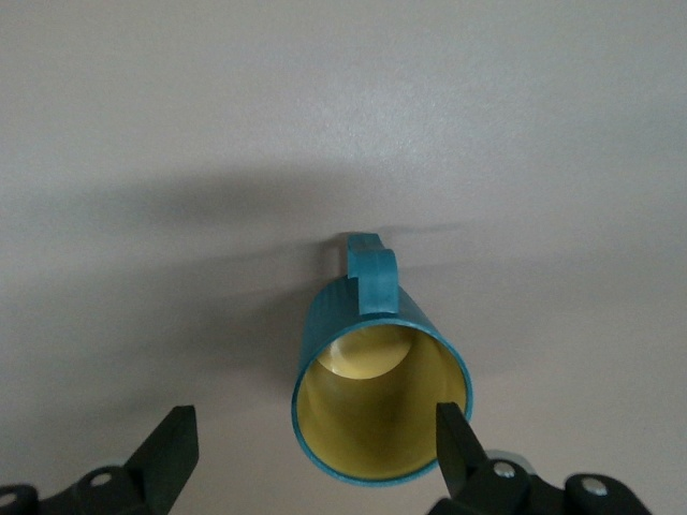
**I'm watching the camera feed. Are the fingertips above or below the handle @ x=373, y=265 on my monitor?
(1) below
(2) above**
1

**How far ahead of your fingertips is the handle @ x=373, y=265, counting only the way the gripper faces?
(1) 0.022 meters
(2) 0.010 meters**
1

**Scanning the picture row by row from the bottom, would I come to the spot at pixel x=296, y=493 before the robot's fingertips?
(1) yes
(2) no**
1

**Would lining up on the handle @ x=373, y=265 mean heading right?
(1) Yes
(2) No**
1

